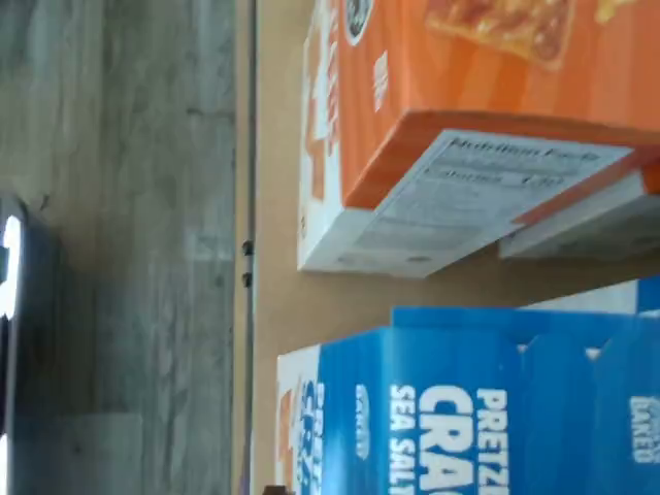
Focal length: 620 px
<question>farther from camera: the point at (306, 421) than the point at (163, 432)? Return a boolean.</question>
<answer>false</answer>
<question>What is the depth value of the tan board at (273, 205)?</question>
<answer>346mm</answer>
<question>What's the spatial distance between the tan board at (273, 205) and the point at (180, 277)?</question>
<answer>735mm</answer>
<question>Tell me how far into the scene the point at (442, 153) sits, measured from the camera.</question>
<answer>161mm</answer>
